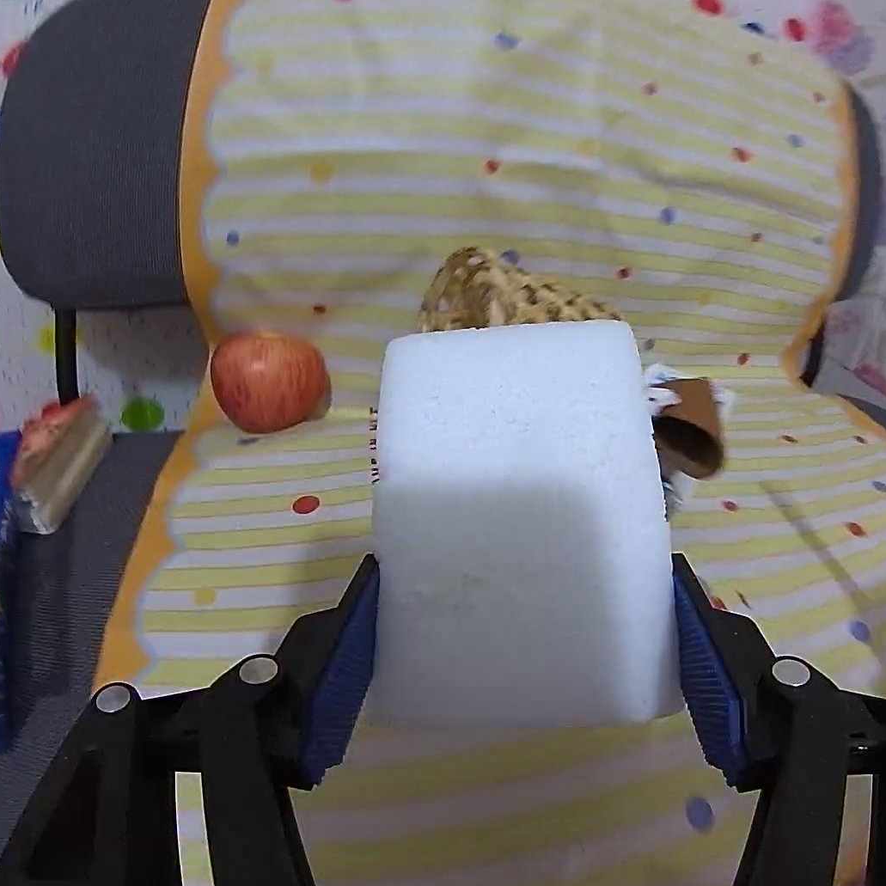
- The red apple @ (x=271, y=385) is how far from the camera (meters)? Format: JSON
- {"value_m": 0.302}
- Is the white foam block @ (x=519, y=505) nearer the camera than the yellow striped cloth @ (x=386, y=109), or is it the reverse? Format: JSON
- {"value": "white foam block"}
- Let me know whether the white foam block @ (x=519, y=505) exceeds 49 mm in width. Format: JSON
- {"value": true}
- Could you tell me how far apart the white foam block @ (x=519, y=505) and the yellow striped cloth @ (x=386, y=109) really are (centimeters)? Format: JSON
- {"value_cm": 28.9}
